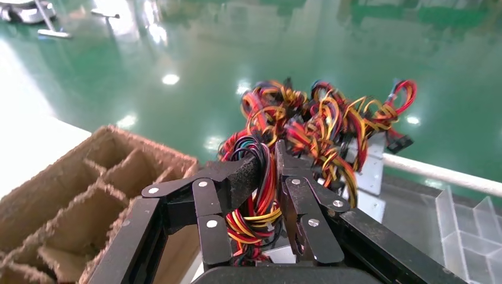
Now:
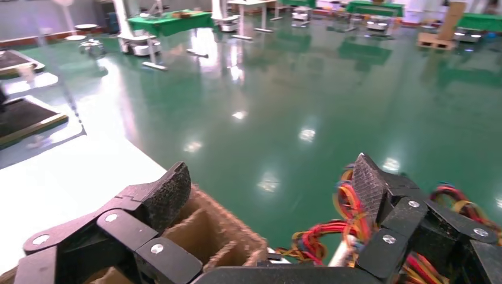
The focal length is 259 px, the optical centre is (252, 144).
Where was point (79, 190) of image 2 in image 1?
[2, 173]
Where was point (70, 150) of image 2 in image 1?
out of view
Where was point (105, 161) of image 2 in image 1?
[25, 140]
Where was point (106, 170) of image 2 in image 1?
[30, 148]
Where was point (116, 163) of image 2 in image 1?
[39, 139]
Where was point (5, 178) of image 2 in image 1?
out of view
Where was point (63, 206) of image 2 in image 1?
out of view
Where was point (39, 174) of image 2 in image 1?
out of view
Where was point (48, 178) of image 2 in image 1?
out of view
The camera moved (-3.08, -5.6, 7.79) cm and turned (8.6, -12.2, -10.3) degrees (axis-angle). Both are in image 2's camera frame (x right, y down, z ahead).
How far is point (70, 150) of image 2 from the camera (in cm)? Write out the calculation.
Match in image 1: out of view, so can't triangulate
Estimated depth: about 101.1 cm
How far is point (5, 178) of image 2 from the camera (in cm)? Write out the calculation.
Match in image 1: out of view, so can't triangulate
Estimated depth: about 90.0 cm
